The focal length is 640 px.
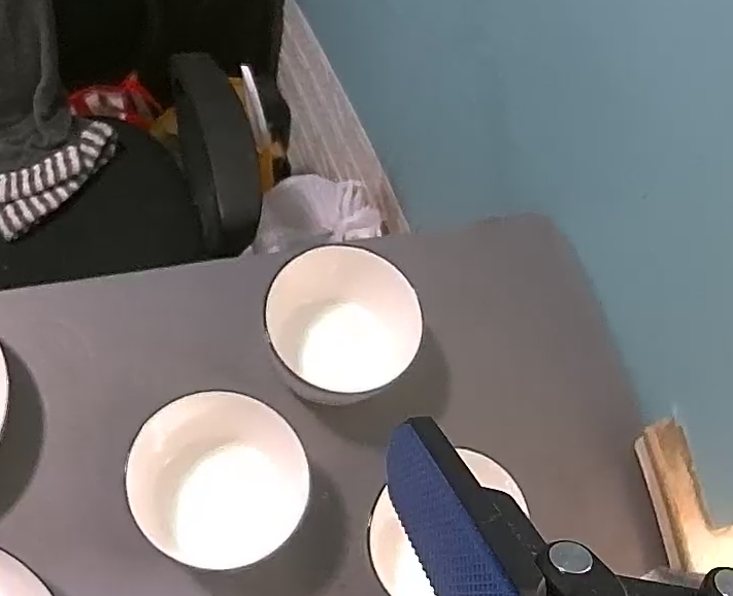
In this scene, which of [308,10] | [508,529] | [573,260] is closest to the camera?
[508,529]

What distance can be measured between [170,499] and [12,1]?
24.89 inches

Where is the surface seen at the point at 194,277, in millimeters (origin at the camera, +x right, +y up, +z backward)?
(-136, 16, -492)

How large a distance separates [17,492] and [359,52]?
79.5 cm

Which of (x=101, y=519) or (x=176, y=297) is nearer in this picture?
(x=101, y=519)

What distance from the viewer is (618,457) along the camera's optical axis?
504mm

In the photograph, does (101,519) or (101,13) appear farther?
(101,13)

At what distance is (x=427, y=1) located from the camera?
0.712 metres

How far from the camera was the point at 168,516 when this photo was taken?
38.3cm

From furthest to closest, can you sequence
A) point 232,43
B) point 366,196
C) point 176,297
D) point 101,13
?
point 232,43 > point 366,196 > point 101,13 > point 176,297

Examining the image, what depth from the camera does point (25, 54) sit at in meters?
0.687

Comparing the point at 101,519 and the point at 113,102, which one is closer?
the point at 101,519

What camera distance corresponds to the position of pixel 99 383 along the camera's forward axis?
1.414 feet

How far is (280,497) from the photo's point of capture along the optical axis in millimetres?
404

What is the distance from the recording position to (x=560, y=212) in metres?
0.600

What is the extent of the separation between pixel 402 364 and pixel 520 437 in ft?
0.420

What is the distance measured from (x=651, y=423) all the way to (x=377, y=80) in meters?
0.618

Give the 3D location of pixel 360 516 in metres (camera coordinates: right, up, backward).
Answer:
(0.002, -0.152, -0.433)

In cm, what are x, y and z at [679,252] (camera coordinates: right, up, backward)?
(25.2, 3.1, -45.9)

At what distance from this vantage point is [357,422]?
0.467 meters

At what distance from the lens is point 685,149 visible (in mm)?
428

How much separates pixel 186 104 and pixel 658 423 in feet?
2.028

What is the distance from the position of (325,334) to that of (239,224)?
18.1 centimetres
